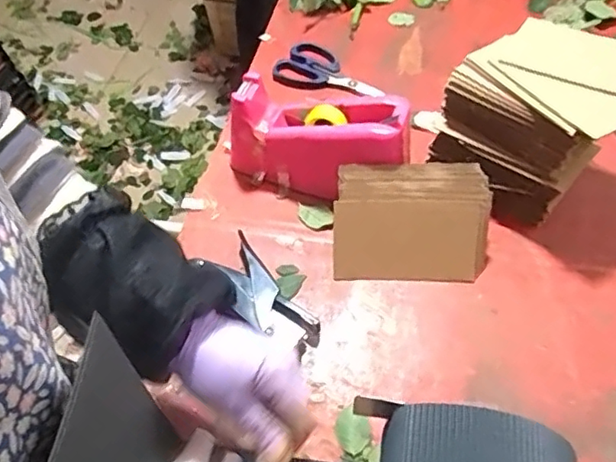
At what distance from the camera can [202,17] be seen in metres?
2.084

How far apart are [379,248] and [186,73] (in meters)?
1.573

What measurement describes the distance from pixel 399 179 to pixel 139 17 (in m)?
1.909

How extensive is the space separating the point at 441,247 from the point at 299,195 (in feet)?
0.563

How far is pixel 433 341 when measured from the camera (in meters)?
0.548

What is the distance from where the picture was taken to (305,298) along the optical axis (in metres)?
0.583

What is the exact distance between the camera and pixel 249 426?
0.385 m

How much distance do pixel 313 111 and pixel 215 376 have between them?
327mm

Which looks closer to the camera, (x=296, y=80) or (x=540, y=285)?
(x=540, y=285)

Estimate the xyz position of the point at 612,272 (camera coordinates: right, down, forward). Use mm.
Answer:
(292, 42, 585)

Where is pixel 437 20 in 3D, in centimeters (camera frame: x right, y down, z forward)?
(17.8, -29.2, 85.7)

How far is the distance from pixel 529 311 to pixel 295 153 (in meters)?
0.283

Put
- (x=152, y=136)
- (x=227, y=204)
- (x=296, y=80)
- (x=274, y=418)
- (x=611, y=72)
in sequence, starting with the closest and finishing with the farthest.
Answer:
(x=274, y=418) → (x=611, y=72) → (x=227, y=204) → (x=296, y=80) → (x=152, y=136)

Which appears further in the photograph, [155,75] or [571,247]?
[155,75]

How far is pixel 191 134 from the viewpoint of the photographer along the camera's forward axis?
5.849ft

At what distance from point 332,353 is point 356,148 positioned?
20.6 centimetres

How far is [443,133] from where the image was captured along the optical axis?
2.052 ft

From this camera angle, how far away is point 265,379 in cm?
37.6

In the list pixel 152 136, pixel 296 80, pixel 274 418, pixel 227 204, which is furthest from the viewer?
pixel 152 136

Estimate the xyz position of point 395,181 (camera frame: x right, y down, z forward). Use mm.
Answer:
(83, -47, 579)

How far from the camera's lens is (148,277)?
376mm

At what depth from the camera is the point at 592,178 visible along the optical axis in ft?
2.167

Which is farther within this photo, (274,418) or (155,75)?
(155,75)
